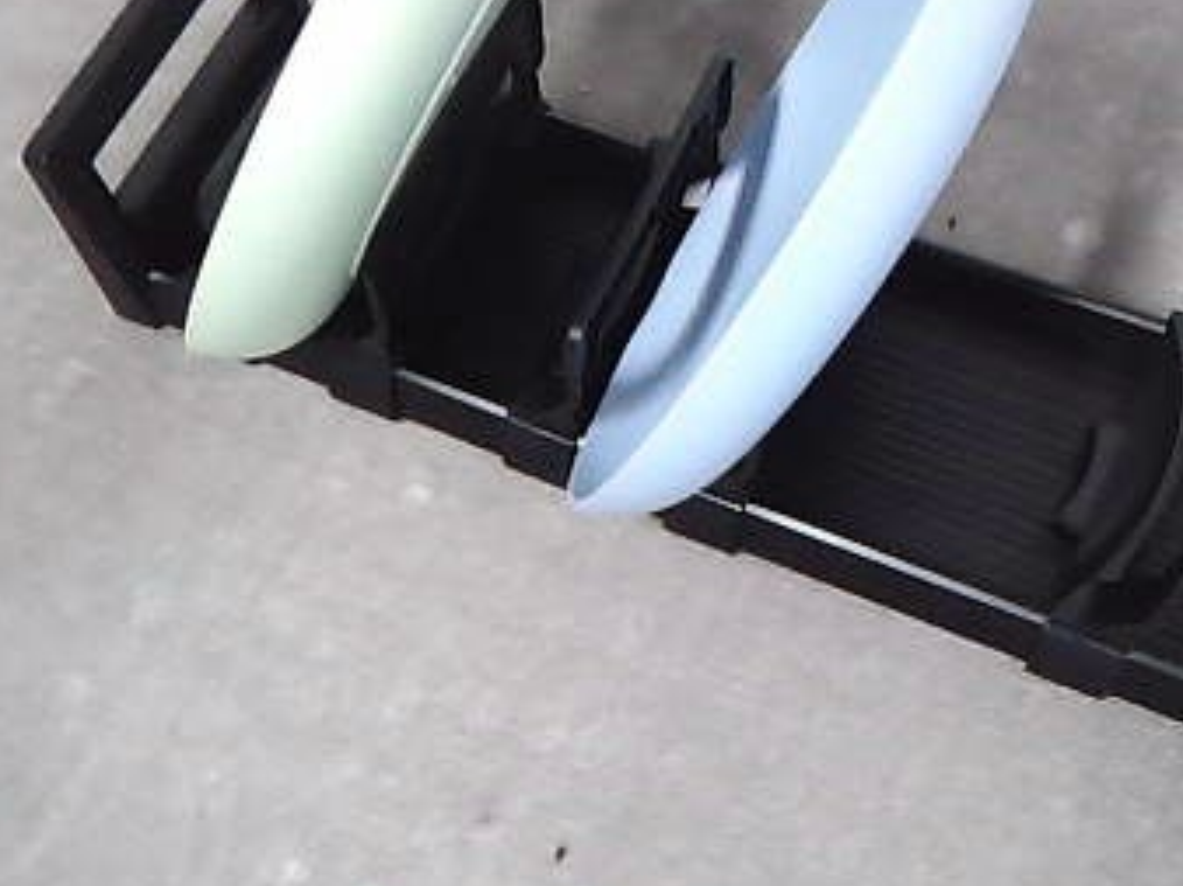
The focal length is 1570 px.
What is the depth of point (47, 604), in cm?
47.7
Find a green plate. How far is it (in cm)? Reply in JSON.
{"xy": [379, 75], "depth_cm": 35.2}
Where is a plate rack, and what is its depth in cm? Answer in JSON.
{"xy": [960, 478], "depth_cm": 46.7}
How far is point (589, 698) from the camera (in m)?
0.46
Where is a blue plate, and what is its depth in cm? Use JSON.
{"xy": [841, 162], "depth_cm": 30.5}
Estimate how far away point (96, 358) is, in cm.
50.8
